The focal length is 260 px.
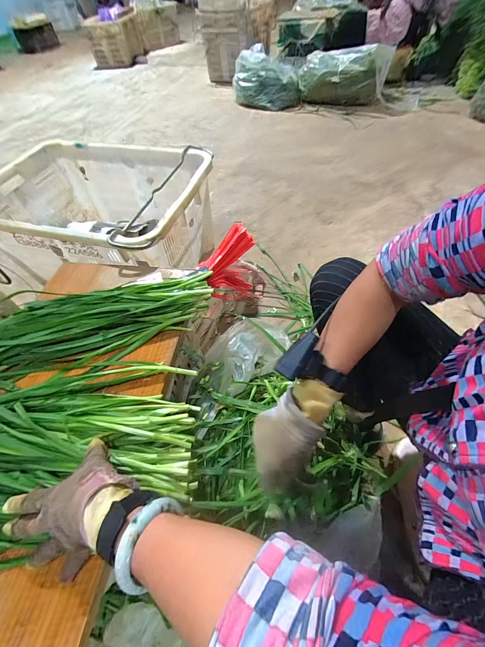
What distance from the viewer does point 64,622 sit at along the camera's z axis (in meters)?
0.29

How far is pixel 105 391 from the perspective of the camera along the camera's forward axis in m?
0.45

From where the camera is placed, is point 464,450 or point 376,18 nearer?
point 464,450

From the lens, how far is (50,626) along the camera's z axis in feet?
0.96

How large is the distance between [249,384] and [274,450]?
0.576 feet

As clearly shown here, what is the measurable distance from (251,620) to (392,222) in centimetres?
129.7

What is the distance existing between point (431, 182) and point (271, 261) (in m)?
0.89

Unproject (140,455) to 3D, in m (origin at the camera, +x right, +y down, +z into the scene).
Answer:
(-0.144, 0.185, 0.365)

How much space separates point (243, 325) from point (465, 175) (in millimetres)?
1512

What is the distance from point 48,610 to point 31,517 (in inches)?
4.13

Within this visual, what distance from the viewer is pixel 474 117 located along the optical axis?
150.4cm

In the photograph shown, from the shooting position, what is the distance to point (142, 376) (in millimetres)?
453

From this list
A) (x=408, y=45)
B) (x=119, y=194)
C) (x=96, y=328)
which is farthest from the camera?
(x=408, y=45)

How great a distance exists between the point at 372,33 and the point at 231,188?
4.323 feet

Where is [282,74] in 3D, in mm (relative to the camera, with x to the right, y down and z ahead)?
(279, -1726, 1807)

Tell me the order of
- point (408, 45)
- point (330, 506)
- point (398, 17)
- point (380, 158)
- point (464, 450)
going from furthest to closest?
point (408, 45) > point (398, 17) > point (380, 158) > point (330, 506) > point (464, 450)

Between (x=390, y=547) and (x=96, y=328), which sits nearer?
(x=96, y=328)

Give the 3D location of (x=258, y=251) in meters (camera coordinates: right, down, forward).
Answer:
(0.066, -0.289, 1.053)

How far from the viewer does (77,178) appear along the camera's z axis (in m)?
1.09

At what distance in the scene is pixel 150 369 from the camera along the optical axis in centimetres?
45.2

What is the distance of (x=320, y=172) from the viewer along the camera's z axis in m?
1.34

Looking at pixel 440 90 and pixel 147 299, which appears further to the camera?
pixel 440 90

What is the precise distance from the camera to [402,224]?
1109 millimetres
